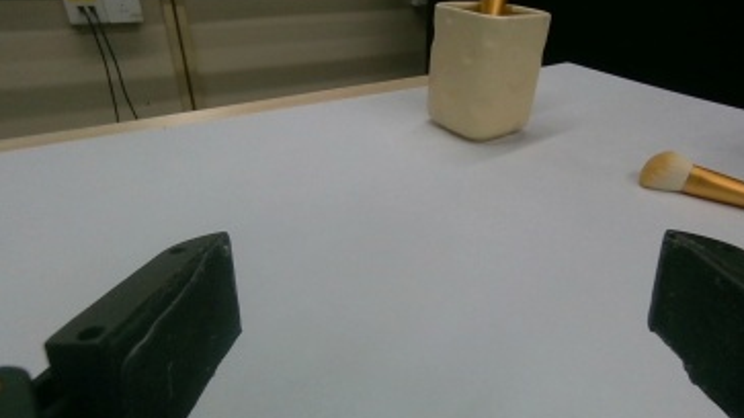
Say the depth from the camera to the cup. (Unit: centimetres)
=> 37.0cm
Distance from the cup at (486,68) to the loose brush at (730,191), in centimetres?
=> 20.8cm
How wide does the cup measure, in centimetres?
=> 9.4cm
